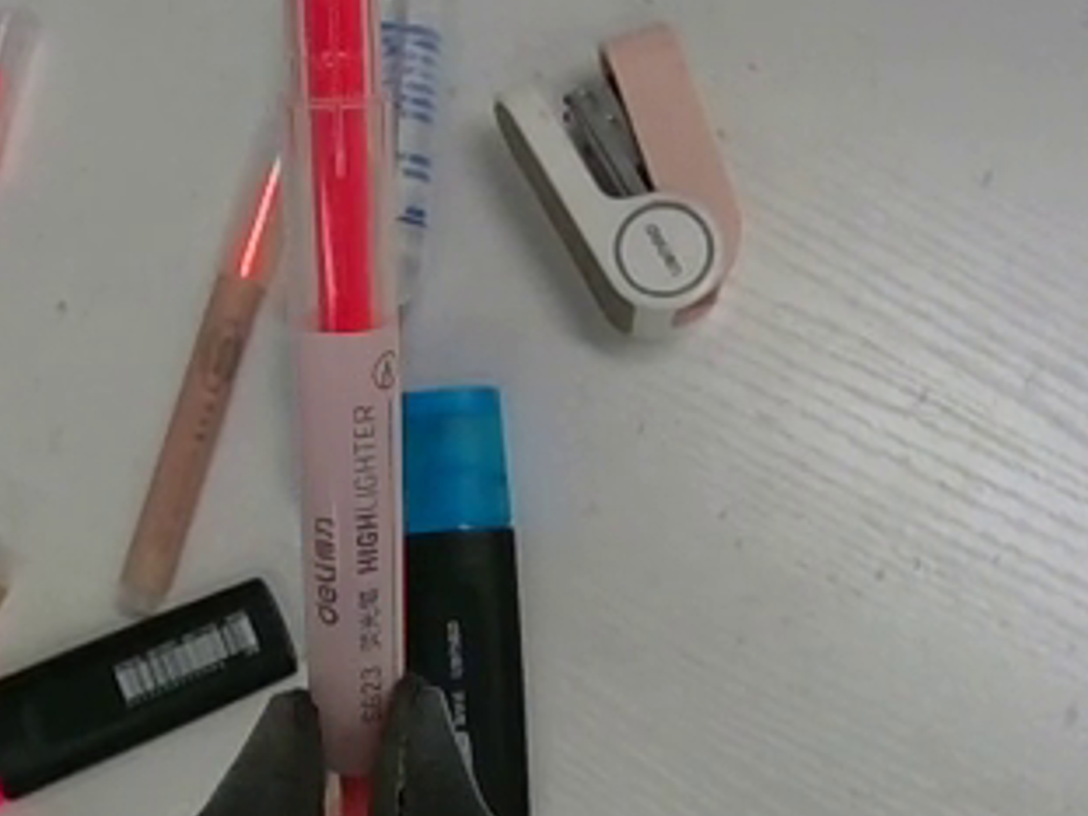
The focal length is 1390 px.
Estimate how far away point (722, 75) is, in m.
0.32
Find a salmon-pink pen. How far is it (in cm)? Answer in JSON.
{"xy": [334, 96], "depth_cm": 11.4}
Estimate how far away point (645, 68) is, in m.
0.30
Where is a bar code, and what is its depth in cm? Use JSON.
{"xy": [148, 674], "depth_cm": 30.9}
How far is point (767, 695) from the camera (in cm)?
30.6
